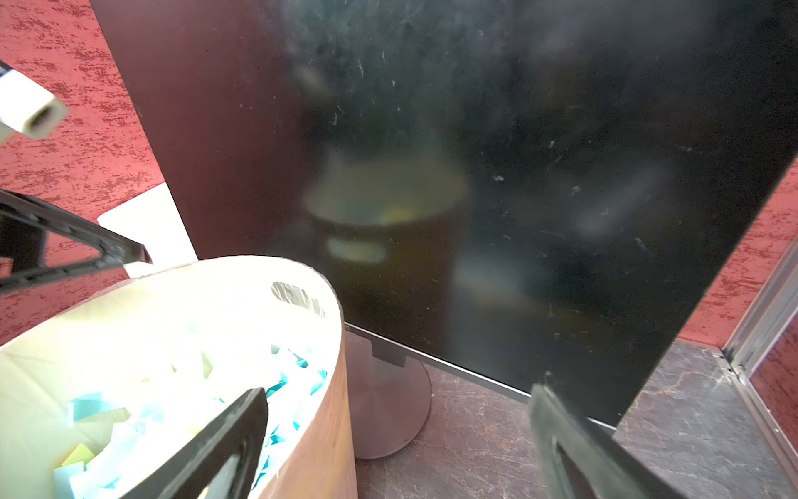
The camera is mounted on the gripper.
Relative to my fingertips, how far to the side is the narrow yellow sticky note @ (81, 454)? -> Left: 28 cm.
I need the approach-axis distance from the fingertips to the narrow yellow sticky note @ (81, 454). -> 8 cm.
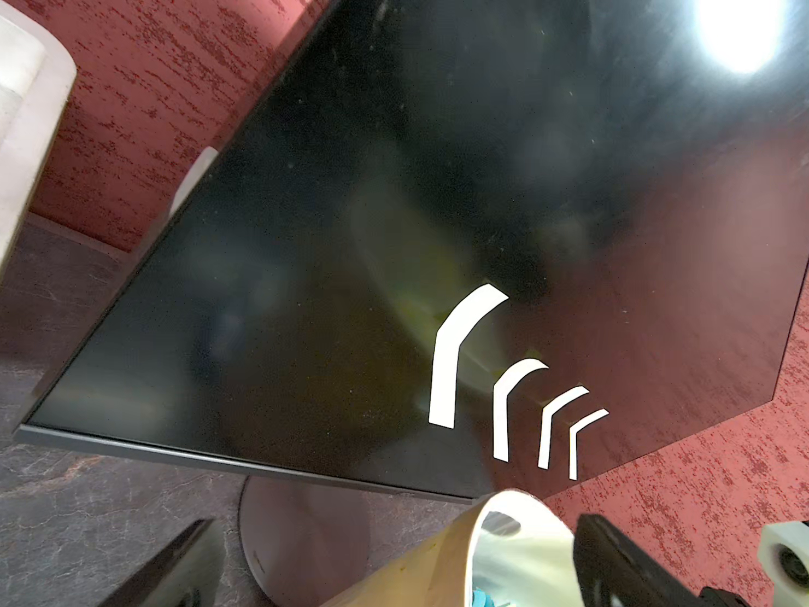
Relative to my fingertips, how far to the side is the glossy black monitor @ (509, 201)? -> Right: 4 cm.
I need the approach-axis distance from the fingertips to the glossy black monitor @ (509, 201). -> 8 cm.
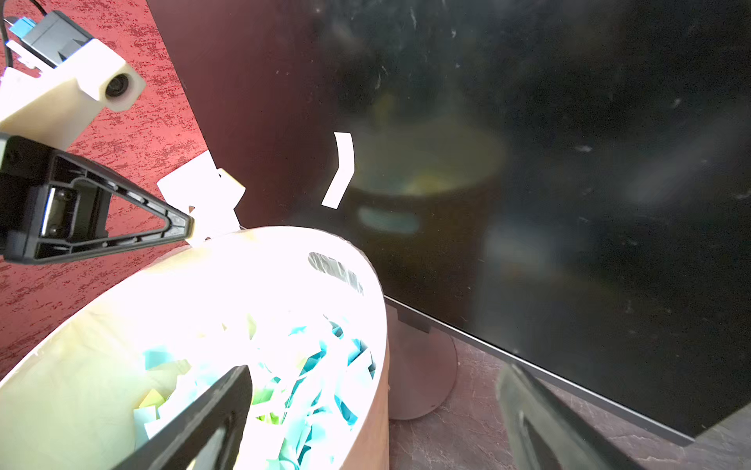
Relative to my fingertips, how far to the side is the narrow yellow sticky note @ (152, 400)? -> Left: 22 cm.
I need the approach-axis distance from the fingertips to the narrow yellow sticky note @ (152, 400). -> 10 cm.
